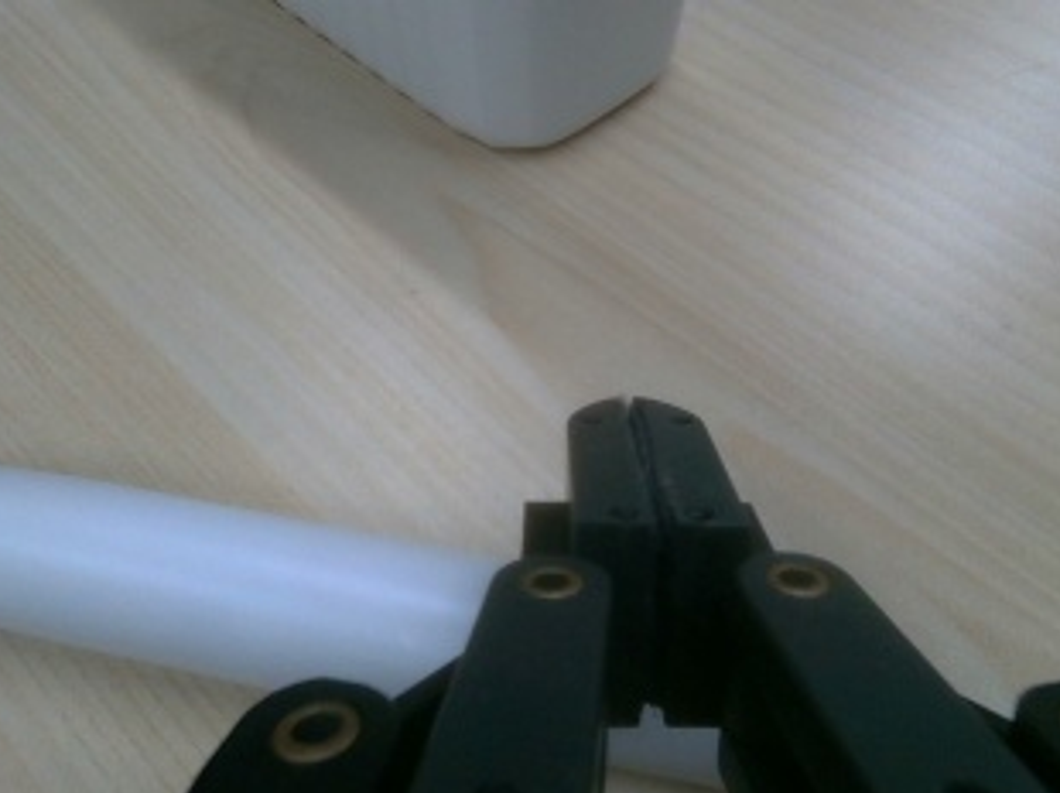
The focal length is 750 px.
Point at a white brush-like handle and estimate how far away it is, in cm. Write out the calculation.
Pixel: (230, 593)
Edges: (139, 658), (170, 497)
Size in pixels = sqrt((170 - 139)^2 + (658 - 497)^2) = 164 px
Actual size ≈ 2.4 cm
Depth = focal length * actual size / size in pixels = 750 * 2.4 / 164 = 11.0 cm
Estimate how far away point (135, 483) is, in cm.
13.5
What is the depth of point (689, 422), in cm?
10.1
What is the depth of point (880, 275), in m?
0.169
